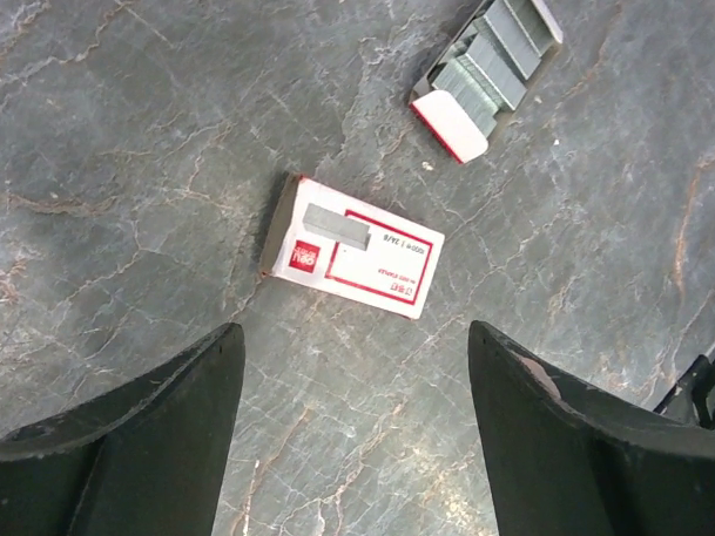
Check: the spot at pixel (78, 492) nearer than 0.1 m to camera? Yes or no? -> yes
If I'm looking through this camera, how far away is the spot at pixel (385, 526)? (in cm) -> 23.5
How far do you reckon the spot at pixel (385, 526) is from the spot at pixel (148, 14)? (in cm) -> 22.9
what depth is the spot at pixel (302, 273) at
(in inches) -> 7.2
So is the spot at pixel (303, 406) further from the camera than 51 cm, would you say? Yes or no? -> no
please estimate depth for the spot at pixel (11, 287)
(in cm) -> 15.6
